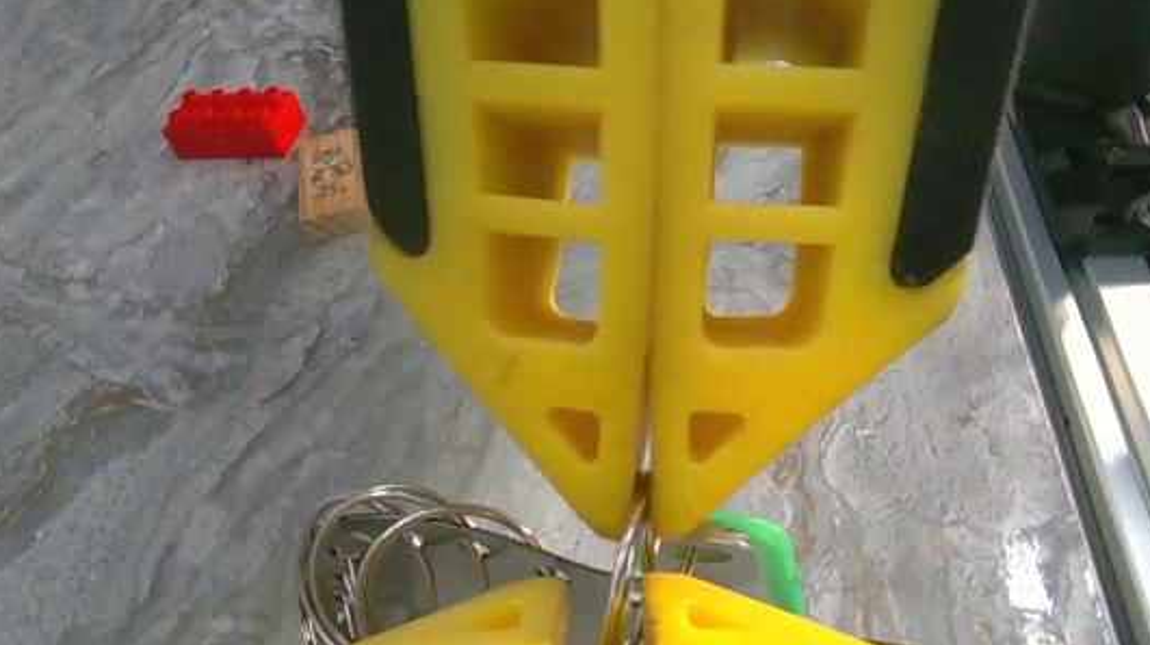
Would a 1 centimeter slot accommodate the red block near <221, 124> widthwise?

No.

